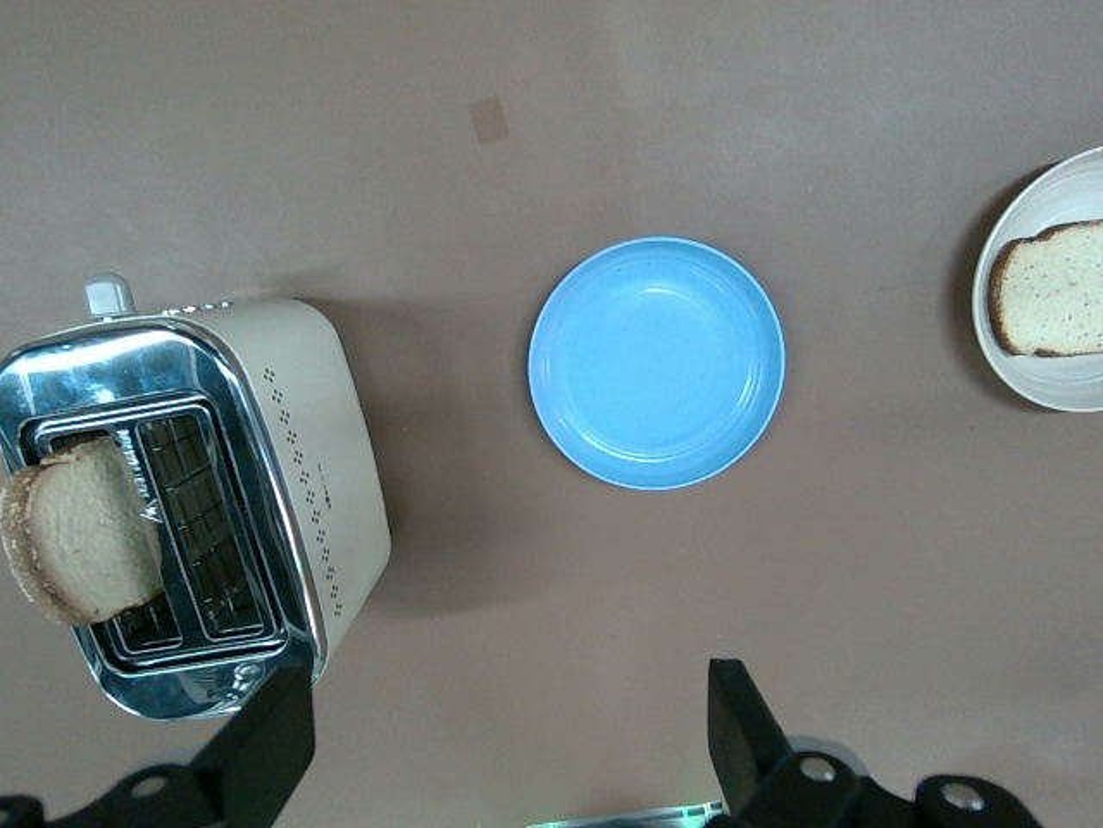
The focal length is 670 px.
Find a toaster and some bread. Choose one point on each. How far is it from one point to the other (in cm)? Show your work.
Toaster: at (228, 401), depth: about 36.9 cm
Bread: at (81, 547), depth: about 36.8 cm
Offset across the image: about 11.5 cm
Depth offset = 36.9 - 36.8 = 0.1 cm
Distance = sqrt(offset across the image^2 + depth offset^2) = sqrt(11.5^2 + 0.1^2) = 11.5 cm
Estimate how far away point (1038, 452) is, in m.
0.556
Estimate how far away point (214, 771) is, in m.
0.112
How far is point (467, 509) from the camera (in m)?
0.577
